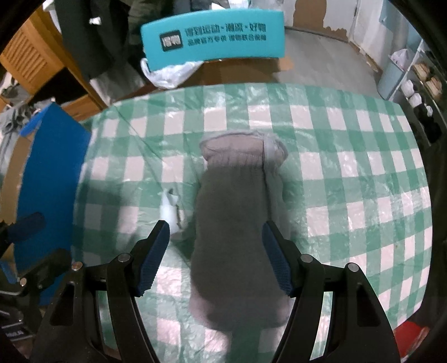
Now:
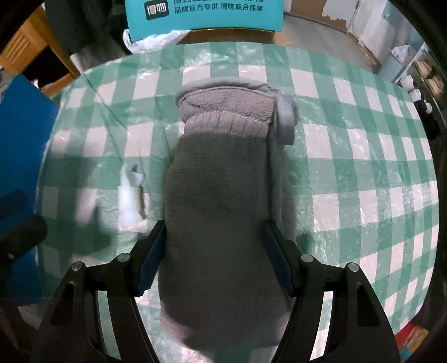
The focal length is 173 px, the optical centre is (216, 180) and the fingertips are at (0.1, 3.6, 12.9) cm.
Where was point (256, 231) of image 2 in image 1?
[259, 237]
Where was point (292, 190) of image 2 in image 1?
[290, 205]
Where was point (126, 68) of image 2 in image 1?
[155, 105]
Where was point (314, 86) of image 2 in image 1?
[309, 118]
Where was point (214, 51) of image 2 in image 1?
[228, 93]
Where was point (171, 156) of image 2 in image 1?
[199, 182]
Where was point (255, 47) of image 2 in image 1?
[260, 87]
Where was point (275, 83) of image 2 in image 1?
[277, 119]
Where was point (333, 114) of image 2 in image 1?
[325, 141]
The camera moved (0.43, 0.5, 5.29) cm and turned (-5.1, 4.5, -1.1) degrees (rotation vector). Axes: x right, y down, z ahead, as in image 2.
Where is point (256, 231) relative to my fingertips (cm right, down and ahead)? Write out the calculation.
In image 1: (259, 237)
Lens distortion: too large to triangulate
Depth by eye ≈ 9.7 cm
Right of the camera ≈ 2.4 cm
Down from the camera ≈ 3.0 cm
From the fingertips = (right, down, depth) - fingertips = (2.4, 3.0, 9.7) - (0.1, 3.6, 12.9) = (2.3, -0.6, -3.2) cm
Would the fingertips close on that exact spot? maybe
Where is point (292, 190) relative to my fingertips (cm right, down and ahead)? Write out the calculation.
In image 1: (290, 205)
Lens distortion: small
Corrected for the turn = (290, 205) rotated by (5.1, -4.5, 1.1) degrees = (274, 190)
Parallax in x = 274 - 292 = -18 px
Pixels from centre = 274 - 216 = 58 px
Depth = (focal length · move right - pixels from centre · move ahead) / parallax = (173 · 0.43 - 58 · 5.29) / (-18) = (74.39 - 306.82) / (-18) = -232.43 / (-18) = 12.9 cm
Right of the camera ≈ 6.1 cm
Down from the camera ≈ 0.8 cm
From the fingertips = (right, down, depth) - fingertips = (6.1, 0.8, 12.9) - (0.1, 3.6, 12.9) = (6.0, -2.8, 0.0) cm
Would the fingertips close on that exact spot? no
